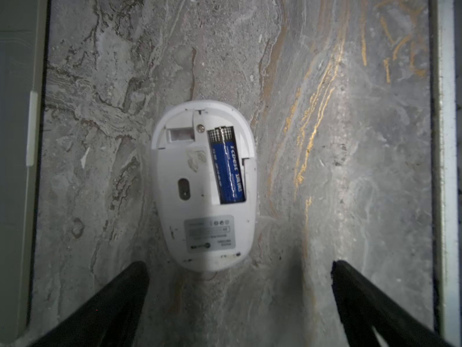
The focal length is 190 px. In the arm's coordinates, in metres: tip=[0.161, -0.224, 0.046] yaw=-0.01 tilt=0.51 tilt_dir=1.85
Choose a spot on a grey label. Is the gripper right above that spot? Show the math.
Grey label: at (210, 233)
Going straight down, the gripper lands at: (246, 254)
Offset right in the image ~ -0.020 m
Offset up in the image ~ 0.013 m
Image right, in the arm's axes = (cos(yaw), sin(yaw)) = (cos(-0.01), sin(-0.01)) = (1.000, -0.010)
Image up, in the arm's axes = (-sin(yaw), cos(yaw)) = (0.010, 1.000)
Move = offset right * image right + offset up * image up = -0.020 * (1.000, -0.010) + 0.013 * (0.010, 1.000) = (-0.020, 0.013) m
New position = tip + move = (0.161, -0.224) + (-0.020, 0.013) = (0.141, -0.211) m
Length of the move = sqrt((-0.020)**2 + 0.013**2) = 0.024 m
Lined up (within 0.02 m)? 0.024 >= 0.02, so no
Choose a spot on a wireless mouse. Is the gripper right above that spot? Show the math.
Wireless mouse: at (200, 201)
Going straight down, the gripper lands at: (246, 254)
Offset right in the image ~ -0.024 m
Offset up in the image ~ 0.031 m
Image right, in the arm's axes = (cos(yaw), sin(yaw)) = (cos(-0.01), sin(-0.01)) = (1.000, -0.010)
Image up, in the arm's axes = (-sin(yaw), cos(yaw)) = (0.010, 1.000)
Move = offset right * image right + offset up * image up = -0.024 * (1.000, -0.010) + 0.031 * (0.010, 1.000) = (-0.024, 0.031) m
New position = tip + move = (0.161, -0.224) + (-0.024, 0.031) = (0.137, -0.193) m
Length of the move = sqrt((-0.024)**2 + 0.031**2) = 0.039 m
Lined up (within 0.02 m)? 0.039 >= 0.02, so no
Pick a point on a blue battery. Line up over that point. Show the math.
Blue battery: at (227, 165)
Going straight down, the gripper lands at: (246, 254)
Offset right in the image ~ -0.009 m
Offset up in the image ~ 0.050 m
Image right, in the arm's axes = (cos(yaw), sin(yaw)) = (cos(-0.01), sin(-0.01)) = (1.000, -0.010)
Image up, in the arm's axes = (-sin(yaw), cos(yaw)) = (0.010, 1.000)
Move = offset right * image right + offset up * image up = -0.009 * (1.000, -0.010) + 0.050 * (0.010, 1.000) = (-0.008, 0.050) m
New position = tip + move = (0.161, -0.224) + (-0.008, 0.050) = (0.153, -0.174) m
Length of the move = sqrt((-0.008)**2 + 0.050**2) = 0.051 m
Lined up already (within 0.02 m)? 0.051 >= 0.02, so no
